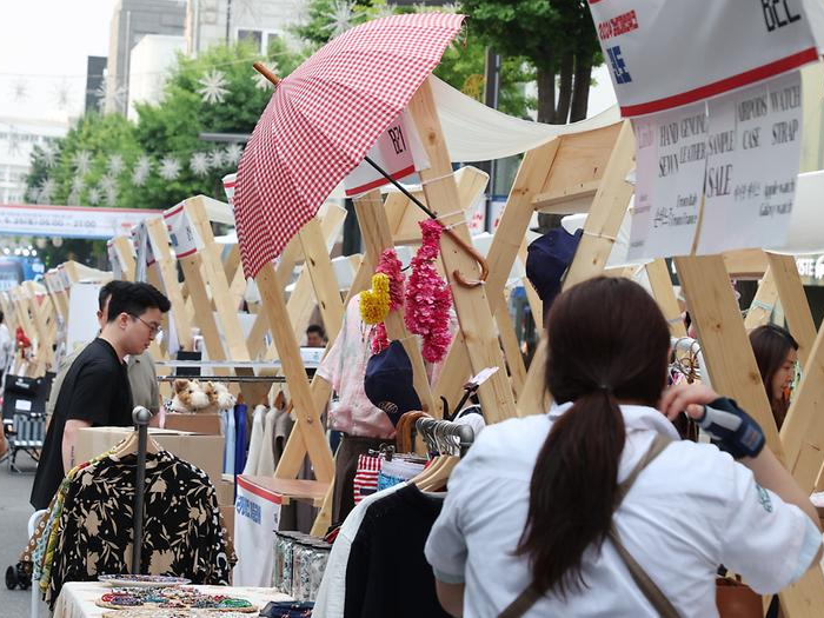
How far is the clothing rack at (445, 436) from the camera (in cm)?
417.2
